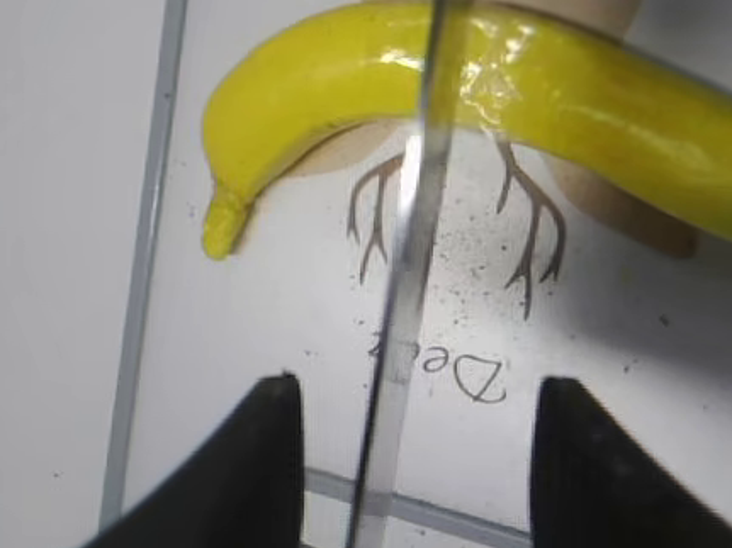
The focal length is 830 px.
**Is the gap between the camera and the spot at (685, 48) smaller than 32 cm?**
Yes.

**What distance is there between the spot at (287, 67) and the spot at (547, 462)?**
15.8 cm.

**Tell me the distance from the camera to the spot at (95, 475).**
32.3 cm.

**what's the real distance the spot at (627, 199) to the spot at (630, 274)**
2.2 cm.

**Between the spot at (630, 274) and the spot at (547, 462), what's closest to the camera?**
The spot at (547, 462).

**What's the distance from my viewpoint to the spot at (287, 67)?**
23.5 cm.

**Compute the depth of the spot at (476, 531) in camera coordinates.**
27.0 cm.

